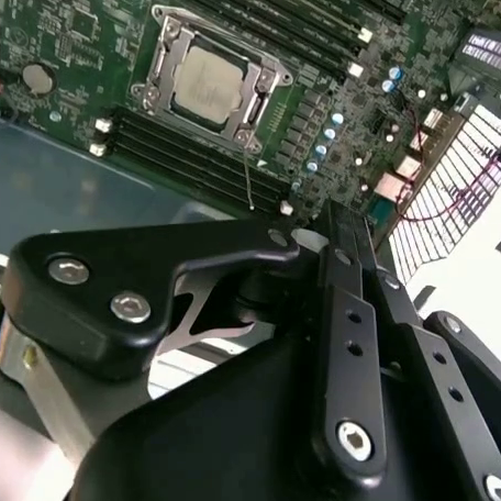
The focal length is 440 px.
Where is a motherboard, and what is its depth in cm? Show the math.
Location: (260, 104)
Opposite edges: (19, 109), (429, 109)
Apparent size = 429 - 19 = 410 px
Real size ≈ 30.5 cm
Depth = focal length × real size / apparent size = 440 × 30.5 / 410 = 32.7 cm
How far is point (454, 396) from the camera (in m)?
0.085
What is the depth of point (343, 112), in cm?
31.7
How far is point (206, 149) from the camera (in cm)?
33.4
